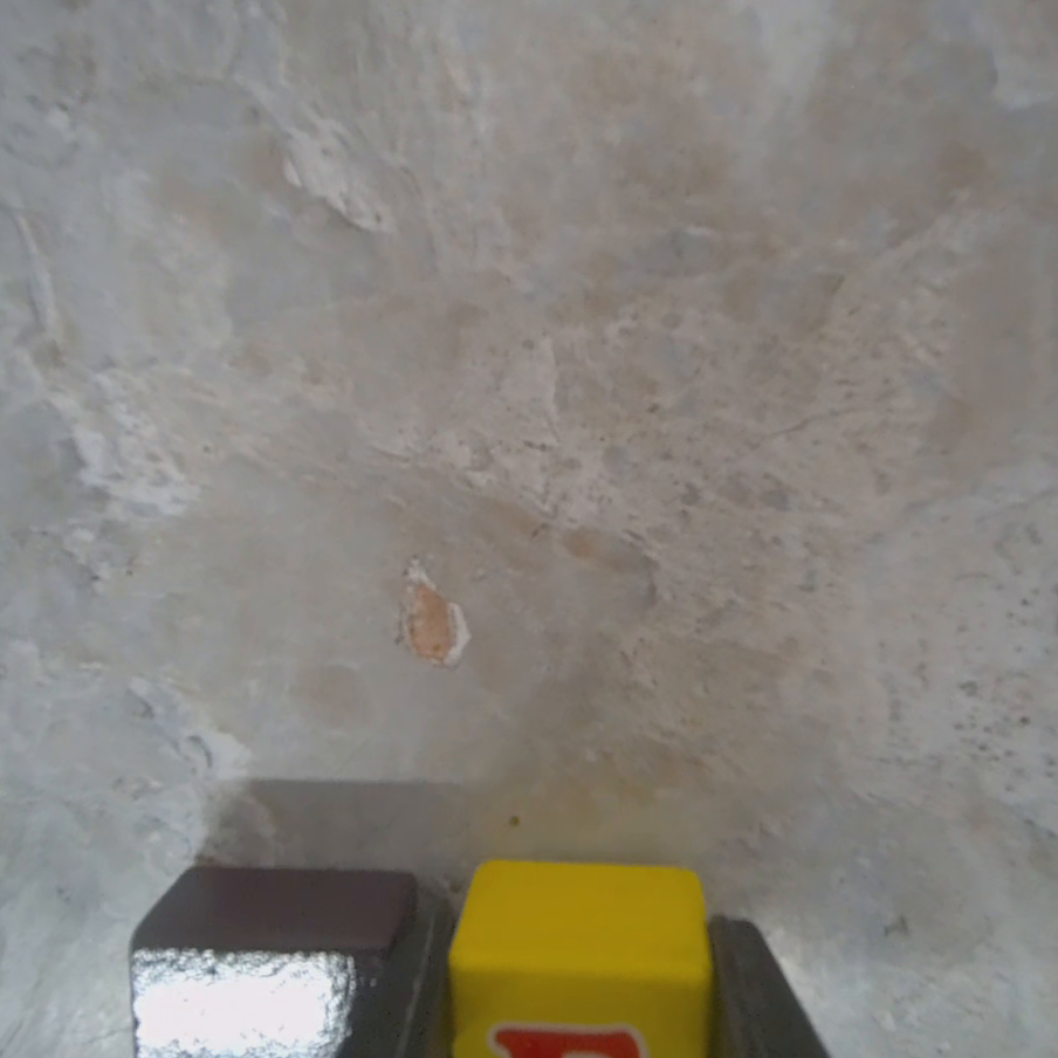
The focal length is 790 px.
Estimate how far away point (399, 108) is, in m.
0.10
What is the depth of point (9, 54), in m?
0.10
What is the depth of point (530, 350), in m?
0.10
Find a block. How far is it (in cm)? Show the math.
Location: (579, 947)
Edges: (453, 1015), (710, 1015)
Span in pixels = 710 - 453 = 257 px
Physical span ~ 2.6 cm
Distance from the camera = focal length * physical span / span in pixels = 790 * 2.6 / 257 = 8.0 cm
